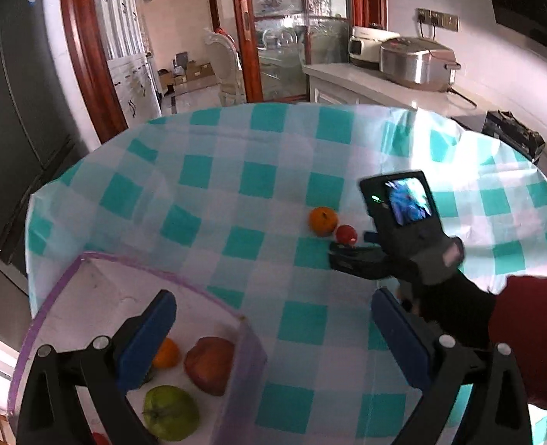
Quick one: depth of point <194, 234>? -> 38.5 cm.
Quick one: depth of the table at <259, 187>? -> 40.0 cm.
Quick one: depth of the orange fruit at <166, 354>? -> 22.9 cm.
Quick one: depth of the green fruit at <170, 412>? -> 16.2 cm.
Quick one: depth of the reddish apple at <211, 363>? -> 19.2 cm.
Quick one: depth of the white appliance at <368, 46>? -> 82.1 cm.
